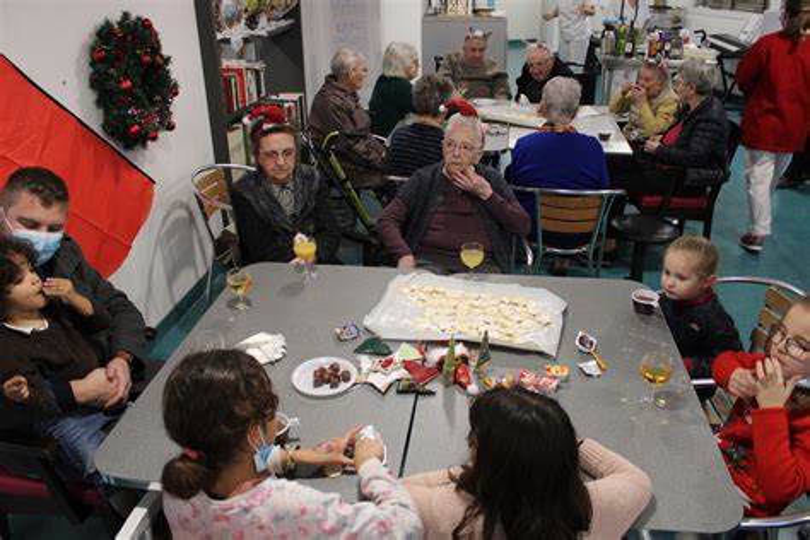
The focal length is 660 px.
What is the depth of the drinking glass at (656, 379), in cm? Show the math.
Opposite edges: (658, 350), (658, 407)
Real span ≈ 14.4 cm
Span in pixels = 407 - 350 = 57 px
Depth = focal length × real span / span in pixels = 660 × 14.4 / 57 = 166.7 cm
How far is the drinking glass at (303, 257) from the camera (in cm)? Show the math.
Opposite edges: (305, 234), (305, 280)
Real span ≈ 15.9 cm
Span in pixels = 280 - 234 = 46 px
Depth = focal length × real span / span in pixels = 660 × 15.9 / 46 = 228.1 cm
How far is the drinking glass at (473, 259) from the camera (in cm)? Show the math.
Opposite edges: (472, 242), (472, 273)
Real span ≈ 10.6 cm
Span in pixels = 273 - 242 = 31 px
Depth = focal length × real span / span in pixels = 660 × 10.6 / 31 = 225.7 cm
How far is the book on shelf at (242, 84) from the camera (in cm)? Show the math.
Opposite edges: (231, 59), (231, 114)
Real span ≈ 35.6 cm
Span in pixels = 114 - 59 = 55 px
Depth = focal length × real span / span in pixels = 660 × 35.6 / 55 = 427.2 cm
